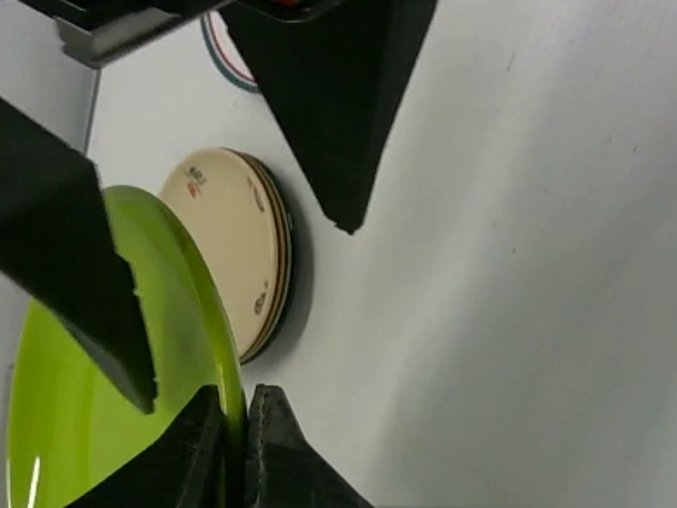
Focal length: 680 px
Between the spot at column 254, row 189 and the spot at column 477, row 498, the one more in the foreground is the spot at column 477, row 498.
The camera is separated from the spot at column 356, row 320 by 40.5 cm.
The real-world distance between the spot at column 254, row 189 and the spot at column 356, row 320 is approximately 11.0 cm.
The spot at column 601, row 190 sits 31.3 cm from the camera.
Ranking the spot at column 641, row 71 and the spot at column 341, row 469 by depth, the farther comes out as the spot at column 341, row 469.
The spot at column 273, row 420 and the spot at column 341, row 469 are 31.0 cm apart.
